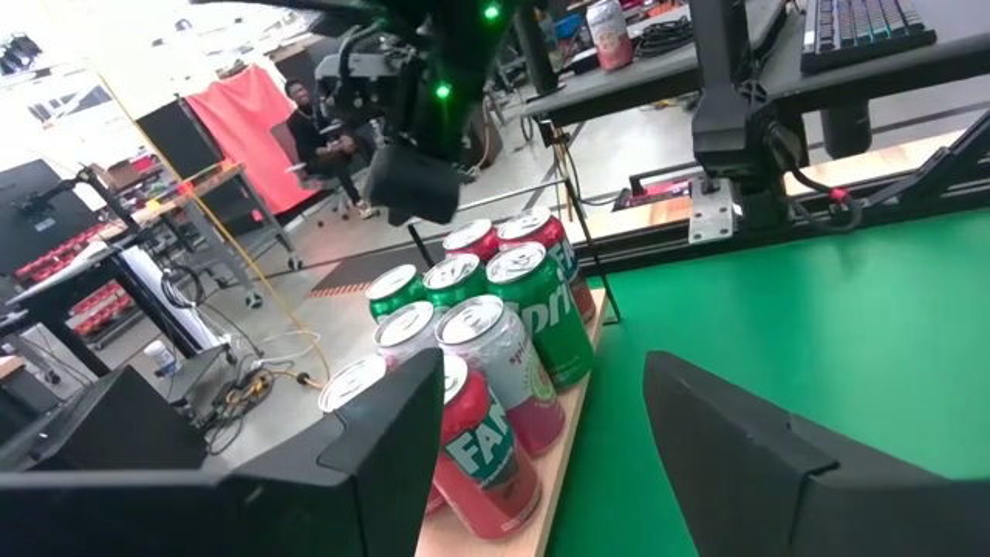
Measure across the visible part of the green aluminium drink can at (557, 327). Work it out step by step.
True size ≈ 12.9 cm
Opposite edges: (506, 251), (587, 371)
Size in pixels = √((587 − 506)² + (371 − 251)²) = 145 px
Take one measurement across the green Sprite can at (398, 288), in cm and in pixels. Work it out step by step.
True size ≈ 5.2 cm
Opposite edges: (369, 304), (419, 278)
Size in pixels = √((419 − 369)² + (304 − 278)²) = 56 px
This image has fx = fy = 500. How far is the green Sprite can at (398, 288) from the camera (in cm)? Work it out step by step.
Distance = focal length × true size ÷ size in pixels = 500 × 5.2 ÷ 56 = 46.4 cm
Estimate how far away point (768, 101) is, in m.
0.51
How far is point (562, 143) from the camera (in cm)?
113.7
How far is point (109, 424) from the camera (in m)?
1.96
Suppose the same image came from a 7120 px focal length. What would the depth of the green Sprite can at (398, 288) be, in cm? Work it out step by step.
Distance = focal length × true size ÷ size in pixels = 7120 × 5.2 ÷ 56 = 661.1 cm
